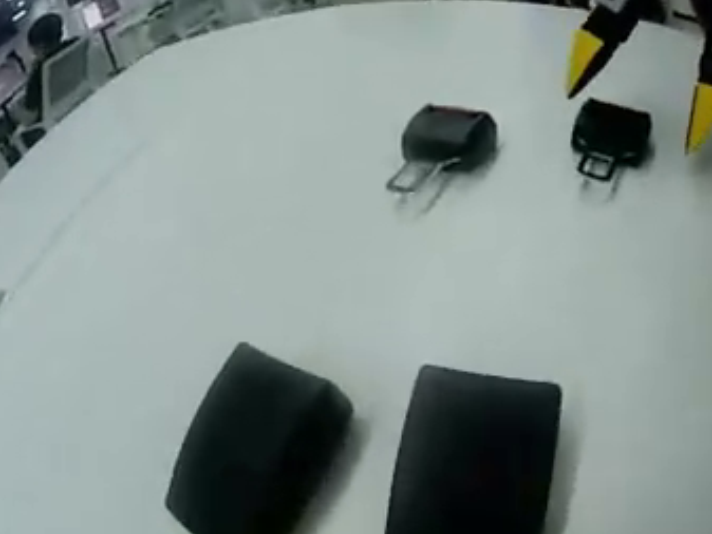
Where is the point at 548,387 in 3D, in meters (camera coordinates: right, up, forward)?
(0.060, -0.038, 0.129)

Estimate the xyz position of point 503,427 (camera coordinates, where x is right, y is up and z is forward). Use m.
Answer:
(0.043, -0.048, 0.123)

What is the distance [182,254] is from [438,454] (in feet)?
0.660

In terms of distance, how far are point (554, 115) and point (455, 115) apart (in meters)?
0.084

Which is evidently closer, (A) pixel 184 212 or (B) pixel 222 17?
(A) pixel 184 212

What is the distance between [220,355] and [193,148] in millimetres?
229

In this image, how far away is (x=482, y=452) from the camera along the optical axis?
0.120 m

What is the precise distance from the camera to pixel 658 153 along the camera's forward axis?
24.1cm

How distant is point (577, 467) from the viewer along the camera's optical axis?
13.1 centimetres

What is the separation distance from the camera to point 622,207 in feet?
0.695

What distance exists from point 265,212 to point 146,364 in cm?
11.2

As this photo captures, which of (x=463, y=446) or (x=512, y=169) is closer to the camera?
(x=463, y=446)

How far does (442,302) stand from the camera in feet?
0.634

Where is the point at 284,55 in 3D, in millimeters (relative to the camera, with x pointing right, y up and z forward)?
(-98, 251, 492)

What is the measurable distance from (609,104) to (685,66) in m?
0.203

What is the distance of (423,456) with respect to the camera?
4.89 inches

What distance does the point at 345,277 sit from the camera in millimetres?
217

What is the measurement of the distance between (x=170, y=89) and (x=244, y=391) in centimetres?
51.0

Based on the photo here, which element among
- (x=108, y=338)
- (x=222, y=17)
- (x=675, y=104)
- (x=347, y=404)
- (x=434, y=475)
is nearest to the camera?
(x=434, y=475)

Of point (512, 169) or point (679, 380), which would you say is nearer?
point (679, 380)

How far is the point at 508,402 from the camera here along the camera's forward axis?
12.7cm

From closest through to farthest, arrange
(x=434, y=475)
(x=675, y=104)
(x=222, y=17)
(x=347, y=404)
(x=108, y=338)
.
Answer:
(x=434, y=475) < (x=347, y=404) < (x=108, y=338) < (x=675, y=104) < (x=222, y=17)

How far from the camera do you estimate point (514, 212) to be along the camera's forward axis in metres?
0.224
